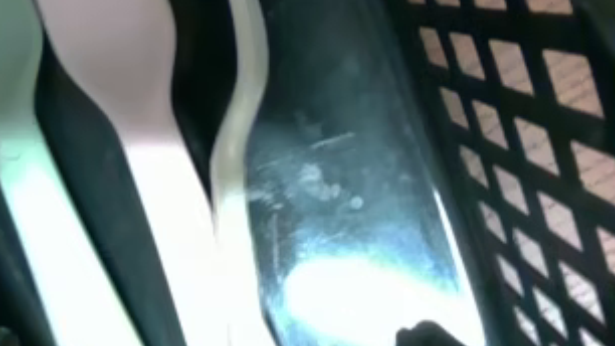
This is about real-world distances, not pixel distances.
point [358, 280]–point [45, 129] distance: 0.078 metres.
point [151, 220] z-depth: 0.140 metres.
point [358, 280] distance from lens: 0.153 metres.
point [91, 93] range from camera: 0.131 metres.
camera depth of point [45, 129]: 0.134 metres.
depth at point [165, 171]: 0.138 metres.
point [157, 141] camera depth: 0.136 metres.
